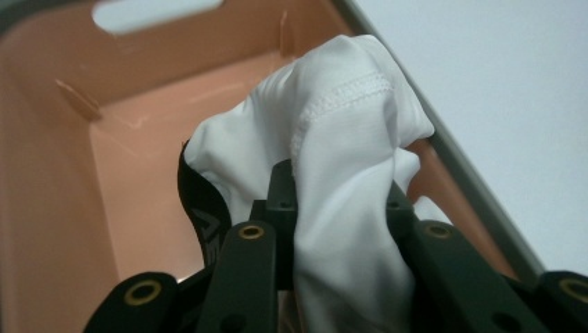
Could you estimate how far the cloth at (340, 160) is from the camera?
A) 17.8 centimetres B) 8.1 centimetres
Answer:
B
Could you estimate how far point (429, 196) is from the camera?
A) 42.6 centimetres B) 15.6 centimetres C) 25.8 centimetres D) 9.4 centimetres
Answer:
B
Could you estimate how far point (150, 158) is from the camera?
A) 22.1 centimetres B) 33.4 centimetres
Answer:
A
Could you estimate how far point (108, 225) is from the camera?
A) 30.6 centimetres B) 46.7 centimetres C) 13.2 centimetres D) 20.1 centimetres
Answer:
D
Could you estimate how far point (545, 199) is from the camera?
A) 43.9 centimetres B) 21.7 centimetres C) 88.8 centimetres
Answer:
B
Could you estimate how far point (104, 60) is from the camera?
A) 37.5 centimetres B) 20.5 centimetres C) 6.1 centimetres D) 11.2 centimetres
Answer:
B
